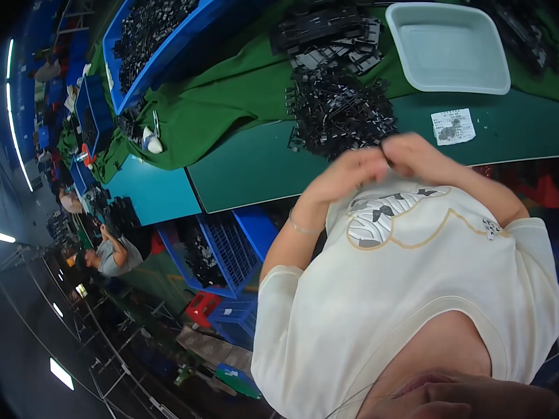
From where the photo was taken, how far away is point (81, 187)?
1.255 metres

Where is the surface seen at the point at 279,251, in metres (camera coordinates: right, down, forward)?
(0.000, 0.069, 0.348)

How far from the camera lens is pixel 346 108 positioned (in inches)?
13.65

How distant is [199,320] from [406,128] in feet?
9.028

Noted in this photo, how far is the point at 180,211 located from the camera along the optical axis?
3.265 feet

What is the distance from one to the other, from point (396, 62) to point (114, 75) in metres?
0.760

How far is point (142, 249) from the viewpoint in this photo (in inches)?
65.83

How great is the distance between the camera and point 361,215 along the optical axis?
216mm

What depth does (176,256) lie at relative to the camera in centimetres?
178.0

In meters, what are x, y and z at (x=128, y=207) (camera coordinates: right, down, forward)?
(-0.868, -0.017, 1.019)

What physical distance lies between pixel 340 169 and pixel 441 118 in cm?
29.6

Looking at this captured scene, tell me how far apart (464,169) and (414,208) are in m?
0.108

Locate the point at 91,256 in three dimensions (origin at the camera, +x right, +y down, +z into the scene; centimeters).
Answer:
(-160.0, 38.1, 126.9)

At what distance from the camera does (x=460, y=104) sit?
0.918 ft

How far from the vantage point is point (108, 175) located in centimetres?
104.8

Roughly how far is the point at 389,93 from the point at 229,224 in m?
1.400

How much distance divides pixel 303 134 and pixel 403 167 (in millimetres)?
279

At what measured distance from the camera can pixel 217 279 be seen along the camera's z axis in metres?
1.678
